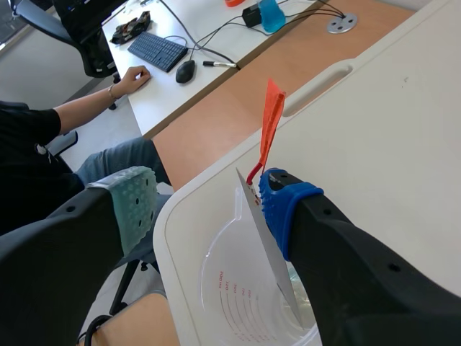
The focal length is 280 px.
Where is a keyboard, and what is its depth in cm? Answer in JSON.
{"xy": [160, 52], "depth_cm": 105.9}
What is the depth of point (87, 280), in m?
0.073
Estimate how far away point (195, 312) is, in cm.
27.3
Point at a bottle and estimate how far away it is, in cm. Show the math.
Pixel: (272, 17)
Endpoints: (261, 17), (282, 12)
Size in pixels = √((282 - 261)² + (17 - 12)²) = 22 px
Real size ≈ 6.2 cm
Depth = focal length · real size / size in pixels = 280 · 6.2 / 22 = 78.9 cm
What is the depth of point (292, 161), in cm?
31.2
